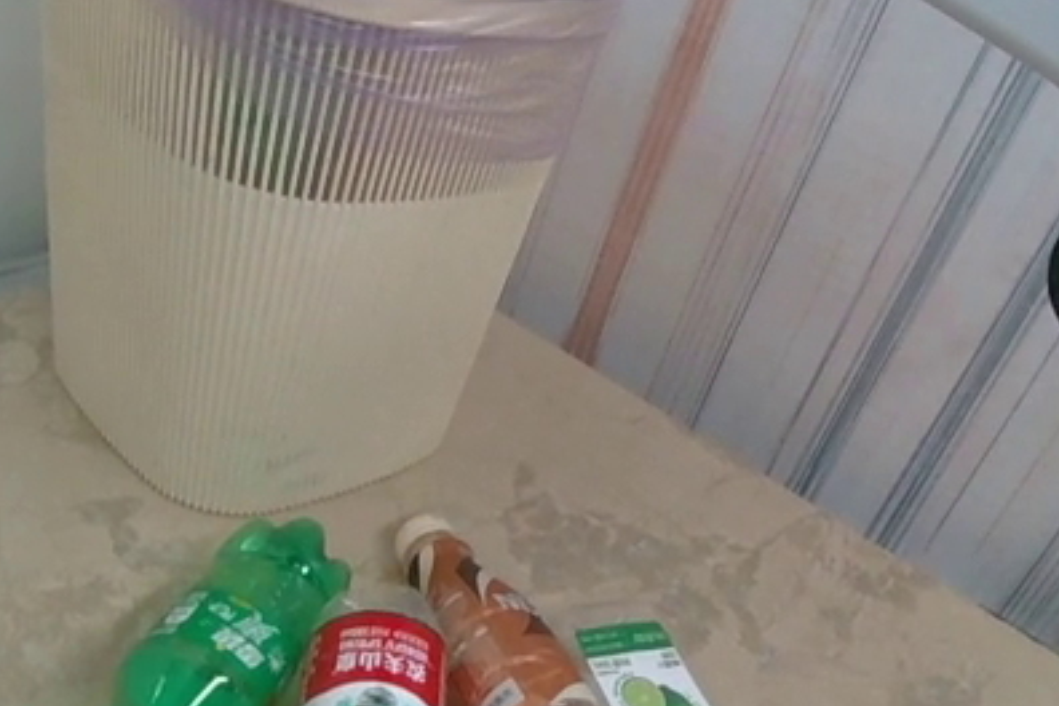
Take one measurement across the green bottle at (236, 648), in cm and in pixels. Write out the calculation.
True size ≈ 5.5 cm
Endpoints: (173, 610), (288, 679)
Apparent size = √((288 - 173)² + (679 - 610)²) = 134 px
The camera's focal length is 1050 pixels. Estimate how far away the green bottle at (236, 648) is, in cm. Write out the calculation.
Depth = focal length · true size / apparent size = 1050 · 5.5 / 134 = 43.1 cm
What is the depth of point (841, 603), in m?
0.683
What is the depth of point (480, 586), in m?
0.506
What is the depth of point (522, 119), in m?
0.501
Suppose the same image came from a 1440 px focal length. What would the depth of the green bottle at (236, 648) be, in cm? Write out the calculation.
Depth = focal length · true size / apparent size = 1440 · 5.5 / 134 = 59.1 cm
